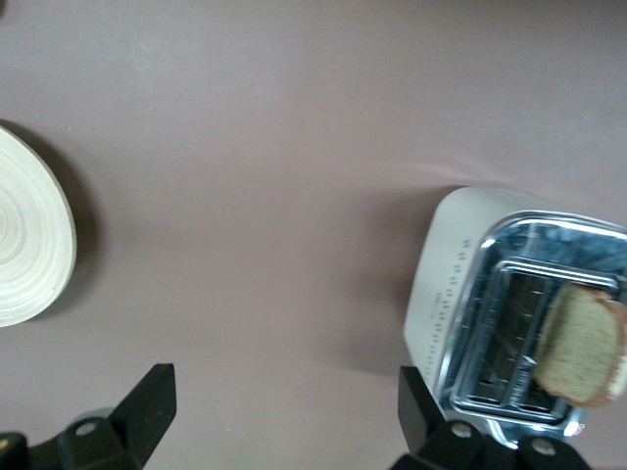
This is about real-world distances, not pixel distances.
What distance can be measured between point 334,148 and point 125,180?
28.6cm

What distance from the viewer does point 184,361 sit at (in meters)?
0.584

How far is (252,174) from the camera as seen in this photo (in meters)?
0.504

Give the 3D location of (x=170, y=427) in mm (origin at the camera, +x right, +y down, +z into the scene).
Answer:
(-239, 314, 619)

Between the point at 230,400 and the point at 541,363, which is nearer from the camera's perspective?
the point at 541,363

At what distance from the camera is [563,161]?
0.488 m

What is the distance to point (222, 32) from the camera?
0.460 m

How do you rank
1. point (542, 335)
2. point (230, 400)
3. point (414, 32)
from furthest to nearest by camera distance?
1. point (230, 400)
2. point (414, 32)
3. point (542, 335)

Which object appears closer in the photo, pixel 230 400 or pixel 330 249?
pixel 330 249

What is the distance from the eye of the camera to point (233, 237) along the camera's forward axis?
528 mm

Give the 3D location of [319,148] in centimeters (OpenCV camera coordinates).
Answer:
(0.5, -11.5, 49.3)

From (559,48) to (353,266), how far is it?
0.372 m

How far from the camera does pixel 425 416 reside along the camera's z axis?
113mm

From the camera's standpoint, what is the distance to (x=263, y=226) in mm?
523

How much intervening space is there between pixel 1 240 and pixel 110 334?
7.67 inches

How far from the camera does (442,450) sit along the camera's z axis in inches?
3.76

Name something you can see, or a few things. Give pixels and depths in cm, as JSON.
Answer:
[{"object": "bread", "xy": [582, 346], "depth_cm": 33.4}]

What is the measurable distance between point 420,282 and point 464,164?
0.539 ft
